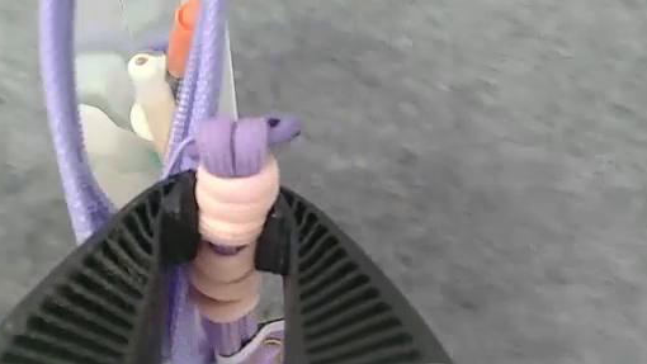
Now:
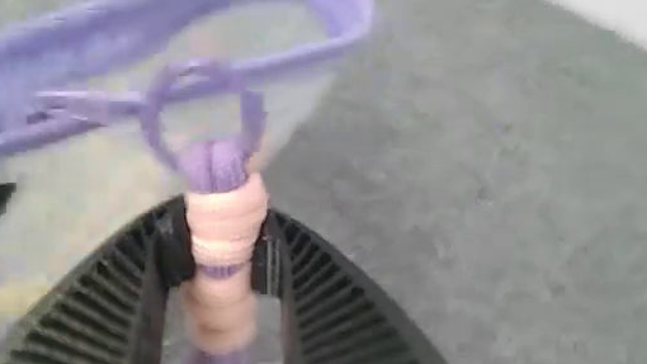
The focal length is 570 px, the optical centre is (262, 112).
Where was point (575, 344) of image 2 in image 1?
out of view
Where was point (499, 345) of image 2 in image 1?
[607, 121]
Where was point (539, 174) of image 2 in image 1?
out of view
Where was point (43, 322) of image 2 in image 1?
on the gripper
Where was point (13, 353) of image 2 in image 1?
on the gripper
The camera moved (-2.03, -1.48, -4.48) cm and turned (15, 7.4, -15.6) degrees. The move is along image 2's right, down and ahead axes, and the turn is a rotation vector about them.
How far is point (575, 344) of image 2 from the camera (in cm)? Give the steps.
Same point in image 1: out of view, so can't triangulate
Depth by eye ≈ 37.5 cm
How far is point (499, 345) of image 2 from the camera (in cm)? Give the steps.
Same point in image 1: (607, 121)
Lens distortion: small
Without the rotation = (607, 121) rotated by (-15, -7.4, 15.6) degrees = (496, 351)
Disparity in y = 351 - 345 = 6 px, too small to triangulate
Depth by eye ≈ 35.8 cm
